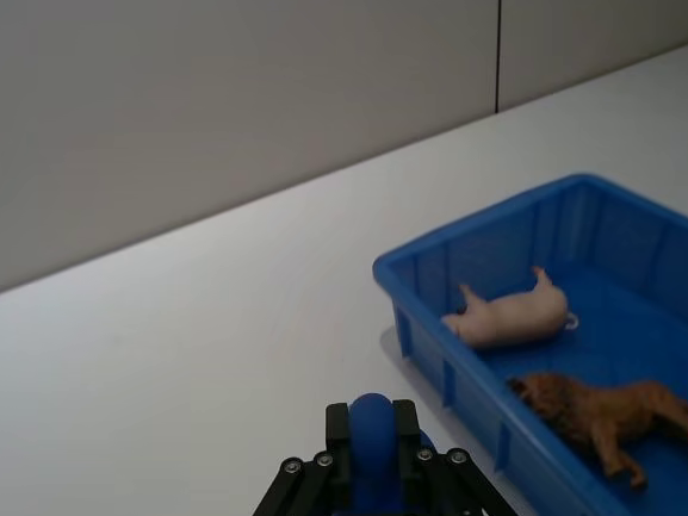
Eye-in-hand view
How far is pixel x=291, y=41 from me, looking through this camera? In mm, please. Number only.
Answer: 444
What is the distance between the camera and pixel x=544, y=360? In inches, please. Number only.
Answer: 11.0
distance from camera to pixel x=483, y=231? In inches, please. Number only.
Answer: 11.4
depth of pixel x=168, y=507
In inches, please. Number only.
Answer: 9.6
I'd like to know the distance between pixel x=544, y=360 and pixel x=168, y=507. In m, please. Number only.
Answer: 0.226
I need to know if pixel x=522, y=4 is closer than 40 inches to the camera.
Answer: yes
